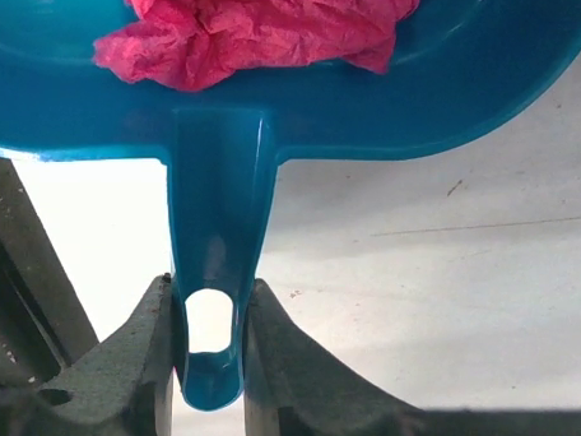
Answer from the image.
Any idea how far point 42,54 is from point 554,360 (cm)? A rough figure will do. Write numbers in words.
Twenty-six centimetres.
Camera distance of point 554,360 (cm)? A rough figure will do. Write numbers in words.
Twenty-seven centimetres.
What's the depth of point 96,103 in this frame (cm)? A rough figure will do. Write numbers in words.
Ten centimetres.
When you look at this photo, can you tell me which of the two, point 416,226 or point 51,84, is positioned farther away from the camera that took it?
Point 416,226.
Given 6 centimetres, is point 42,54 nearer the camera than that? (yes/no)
No.
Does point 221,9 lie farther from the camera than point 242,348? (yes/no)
No.
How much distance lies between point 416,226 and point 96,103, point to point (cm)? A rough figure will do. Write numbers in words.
Eleven centimetres.
